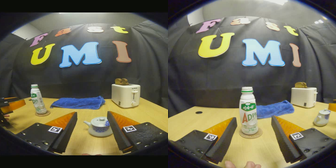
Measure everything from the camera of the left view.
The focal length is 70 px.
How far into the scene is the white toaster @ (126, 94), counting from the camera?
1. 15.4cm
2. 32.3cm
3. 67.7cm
2.

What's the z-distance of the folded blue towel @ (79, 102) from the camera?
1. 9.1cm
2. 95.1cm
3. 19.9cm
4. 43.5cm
4.

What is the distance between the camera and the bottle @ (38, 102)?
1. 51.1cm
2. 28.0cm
2.

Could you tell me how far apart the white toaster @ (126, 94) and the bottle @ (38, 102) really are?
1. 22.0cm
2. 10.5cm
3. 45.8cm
3.

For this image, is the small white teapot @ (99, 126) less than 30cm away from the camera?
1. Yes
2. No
1.

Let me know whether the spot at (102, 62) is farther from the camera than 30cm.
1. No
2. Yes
2.

